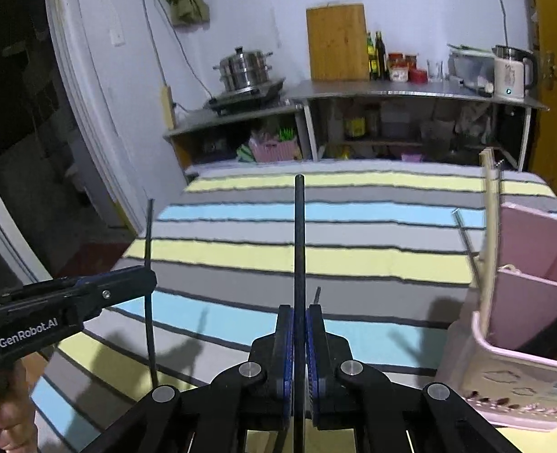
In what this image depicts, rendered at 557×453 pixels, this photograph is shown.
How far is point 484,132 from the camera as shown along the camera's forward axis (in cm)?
112.2

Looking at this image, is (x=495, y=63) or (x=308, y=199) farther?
(x=495, y=63)

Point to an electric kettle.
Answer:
(511, 74)

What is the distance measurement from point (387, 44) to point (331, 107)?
1.586 ft

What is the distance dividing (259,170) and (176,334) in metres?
0.40

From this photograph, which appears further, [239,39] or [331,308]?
[239,39]

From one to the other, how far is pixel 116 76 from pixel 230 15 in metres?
0.76

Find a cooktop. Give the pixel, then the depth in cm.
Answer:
[249, 99], 114.5 cm

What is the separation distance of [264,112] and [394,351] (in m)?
1.10

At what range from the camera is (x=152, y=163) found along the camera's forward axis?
4.208ft

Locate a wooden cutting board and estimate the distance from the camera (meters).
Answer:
(337, 42), 1.199 meters

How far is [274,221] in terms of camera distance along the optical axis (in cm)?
42.3

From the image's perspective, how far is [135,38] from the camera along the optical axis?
101.2cm

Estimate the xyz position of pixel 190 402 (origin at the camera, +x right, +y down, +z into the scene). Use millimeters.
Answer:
(-26, 49, 64)

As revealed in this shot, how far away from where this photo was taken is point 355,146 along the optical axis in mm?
1486

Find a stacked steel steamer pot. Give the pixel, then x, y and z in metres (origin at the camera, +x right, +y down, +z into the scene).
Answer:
(244, 68), at (-0.170, -0.758, 1.182)

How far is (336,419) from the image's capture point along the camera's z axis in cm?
6.2

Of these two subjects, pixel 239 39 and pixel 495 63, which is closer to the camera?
pixel 495 63

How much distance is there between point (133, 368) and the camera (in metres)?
0.26

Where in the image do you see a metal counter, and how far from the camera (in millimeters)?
(412, 91), 933 millimeters

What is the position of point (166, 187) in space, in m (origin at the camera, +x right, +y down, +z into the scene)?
(-0.596, -0.209, 1.393)

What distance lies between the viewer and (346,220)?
385 mm
